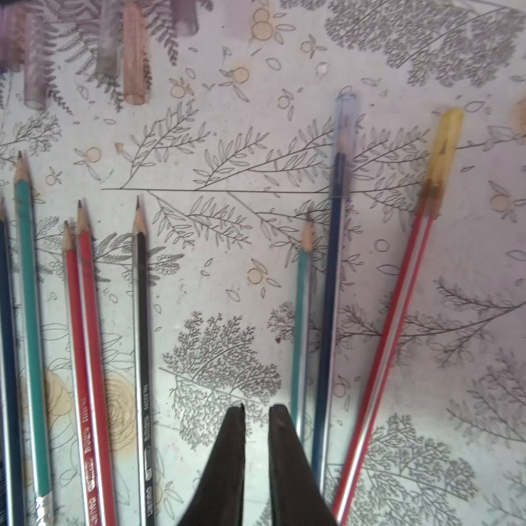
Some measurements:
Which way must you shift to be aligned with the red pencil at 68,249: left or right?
left
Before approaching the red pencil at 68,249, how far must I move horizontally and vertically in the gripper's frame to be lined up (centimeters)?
left 10.0 / up 2.2
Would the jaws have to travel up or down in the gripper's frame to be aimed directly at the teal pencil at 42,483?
down
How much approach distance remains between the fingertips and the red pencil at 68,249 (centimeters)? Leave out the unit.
8.0
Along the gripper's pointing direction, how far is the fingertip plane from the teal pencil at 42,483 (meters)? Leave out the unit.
0.024
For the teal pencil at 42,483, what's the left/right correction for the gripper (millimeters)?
left 109
